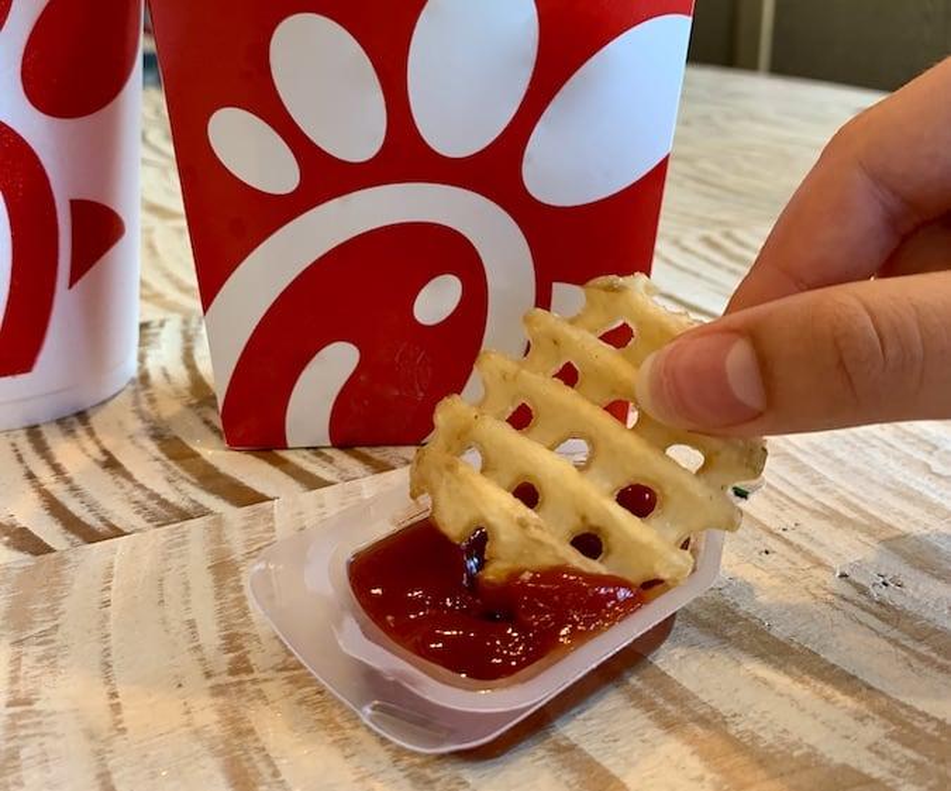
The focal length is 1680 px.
What is the Euclidean distance between the clear plastic dipping container at [398, 673] and the waffle fry at [602, 439]? (in centimeters) Answer: Close to 4.2 cm.
Please check if the waffle fry at [602, 439]'s width goes beyond 8.4 cm. Answer: no
